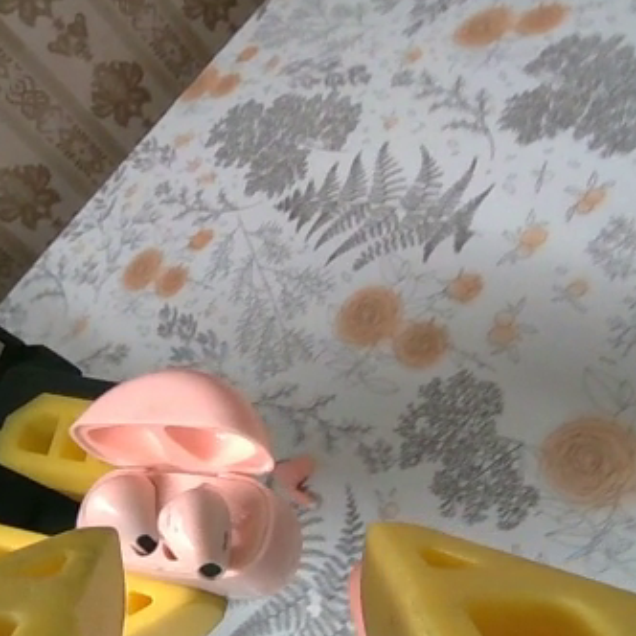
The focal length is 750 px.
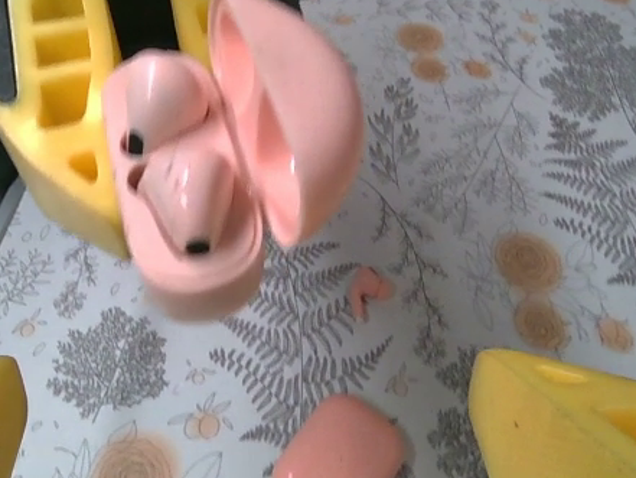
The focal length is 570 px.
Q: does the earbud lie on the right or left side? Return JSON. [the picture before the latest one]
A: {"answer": "left"}
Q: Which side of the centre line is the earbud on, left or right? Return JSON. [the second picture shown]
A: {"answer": "left"}
